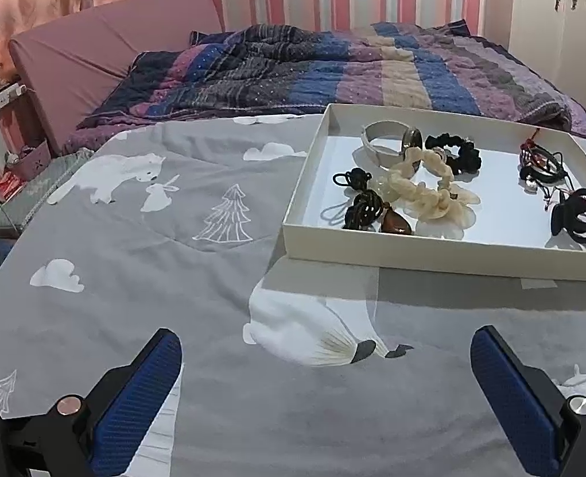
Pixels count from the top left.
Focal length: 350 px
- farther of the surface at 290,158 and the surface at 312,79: the surface at 312,79
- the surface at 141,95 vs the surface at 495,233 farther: the surface at 141,95
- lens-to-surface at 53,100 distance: 1151 mm
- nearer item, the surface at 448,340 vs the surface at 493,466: the surface at 493,466
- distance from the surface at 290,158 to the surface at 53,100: 1356 mm
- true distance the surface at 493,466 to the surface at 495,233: 197 mm
